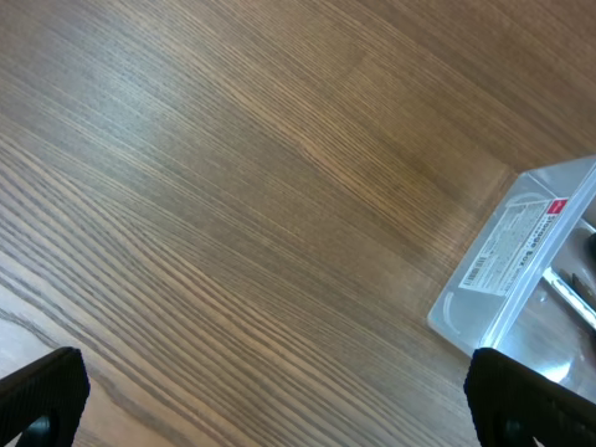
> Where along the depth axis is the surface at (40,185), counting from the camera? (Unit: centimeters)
About 29.0 centimeters.
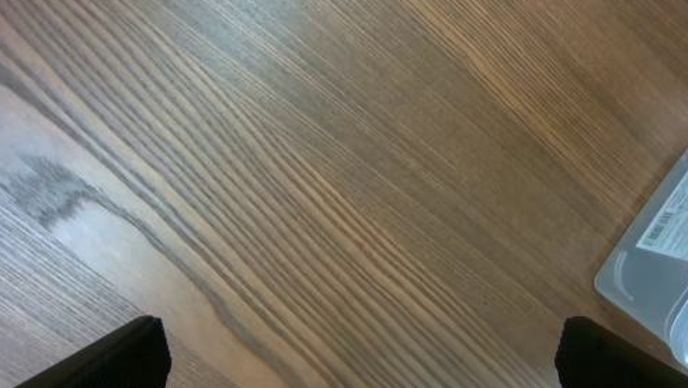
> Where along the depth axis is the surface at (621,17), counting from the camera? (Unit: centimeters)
About 29.9 centimeters.
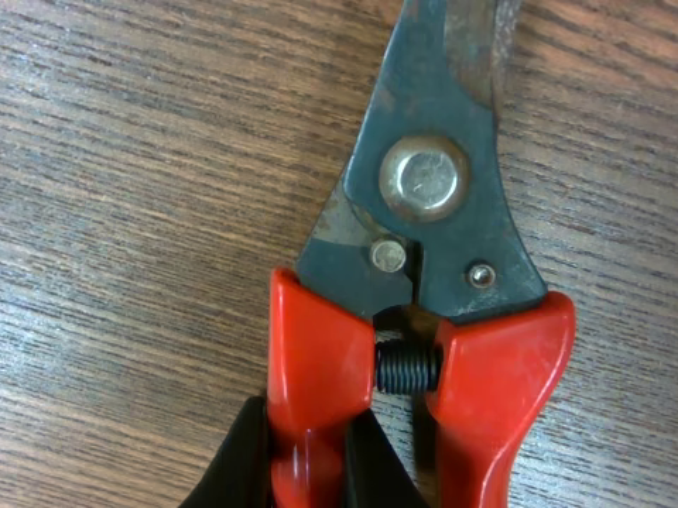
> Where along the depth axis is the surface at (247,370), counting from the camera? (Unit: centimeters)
About 9.4 centimeters.
